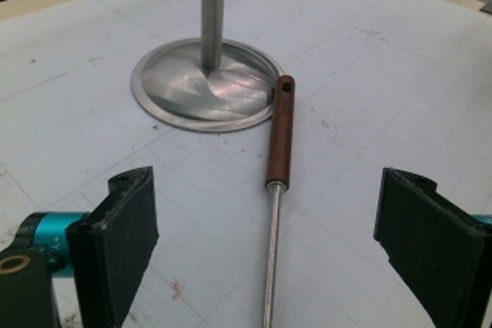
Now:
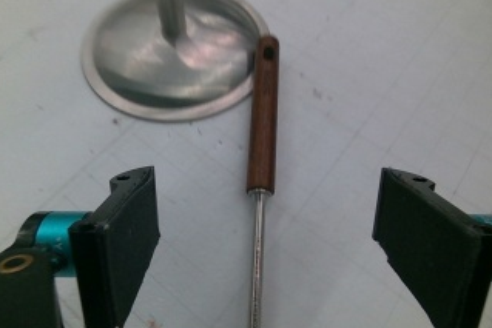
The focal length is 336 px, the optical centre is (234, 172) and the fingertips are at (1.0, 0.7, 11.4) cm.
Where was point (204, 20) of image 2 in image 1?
[232, 66]
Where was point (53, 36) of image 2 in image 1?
[109, 64]
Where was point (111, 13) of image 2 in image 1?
[159, 53]
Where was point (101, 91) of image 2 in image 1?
[145, 105]
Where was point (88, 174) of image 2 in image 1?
[128, 164]
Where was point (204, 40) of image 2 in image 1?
[230, 80]
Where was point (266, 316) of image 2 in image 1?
[278, 288]
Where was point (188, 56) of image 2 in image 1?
[217, 89]
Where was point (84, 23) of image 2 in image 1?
[136, 58]
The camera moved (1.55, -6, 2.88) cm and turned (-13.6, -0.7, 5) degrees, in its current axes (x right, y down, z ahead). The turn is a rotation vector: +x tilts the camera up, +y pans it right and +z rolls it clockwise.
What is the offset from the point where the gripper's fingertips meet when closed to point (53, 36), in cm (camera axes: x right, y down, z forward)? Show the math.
Match in image 1: (109, 64)
Lens distortion: small
With the camera's turn undone = (109, 64) rotated by (13.6, 0.7, -5) degrees = (87, -19)
Disparity in y = -19 − 36 = -55 px
Pixels from centre = -19 − 172 = -191 px
Depth = (focal length × move down − pixels from centre × move ahead) ÷ disparity = (336 × (-6) − (-191) × 2.88) ÷ (-55) = (-2016 − (-550.08)) ÷ (-55) = -1465.92 ÷ (-55) = 26.7 cm
Right of the camera ≈ -14.6 cm
Down from the camera ≈ -11.0 cm
Offset = (right, down, depth) − fingertips = (-14.6, -11.0, 26.7) − (1.0, 0.7, 11.4) = (-15.6, -11.7, 15.3) cm
Between the fingers? no
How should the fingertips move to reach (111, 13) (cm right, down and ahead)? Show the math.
Match in image 1: (159, 53)
Lens distortion: small
With the camera's turn undone = (159, 53) rotated by (13.6, 0.7, -5) degrees = (139, -38)
Disparity in y = -38 − 13 = -51 px
Pixels from centre = -38 − 172 = -210 px
Depth = (focal length × move down − pixels from centre × move ahead) ÷ disparity = (336 × (-6) − (-210) × 2.88) ÷ (-51) = (-2016 − (-604.8)) ÷ (-51) = -1411.2 ÷ (-51) = 27.7 cm
Right of the camera ≈ -10.3 cm
Down from the camera ≈ -13.3 cm
Offset = (right, down, depth) − fingertips = (-10.3, -13.3, 27.7) − (1.0, 0.7, 11.4) = (-11.3, -14.0, 16.3) cm
Between the fingers? no
